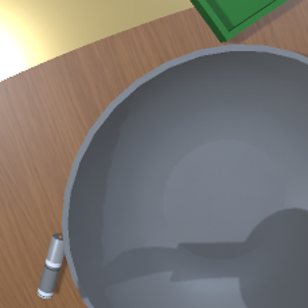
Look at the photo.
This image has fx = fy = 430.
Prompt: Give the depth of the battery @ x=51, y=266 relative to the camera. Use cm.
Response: about 25.7 centimetres

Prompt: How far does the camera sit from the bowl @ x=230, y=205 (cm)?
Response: about 26.1 centimetres

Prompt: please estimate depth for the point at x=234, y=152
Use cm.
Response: about 25.5 centimetres

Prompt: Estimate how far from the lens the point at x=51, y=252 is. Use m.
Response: about 0.256 metres

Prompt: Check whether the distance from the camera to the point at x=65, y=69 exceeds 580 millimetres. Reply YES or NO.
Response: NO

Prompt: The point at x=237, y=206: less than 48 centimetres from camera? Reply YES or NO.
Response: YES

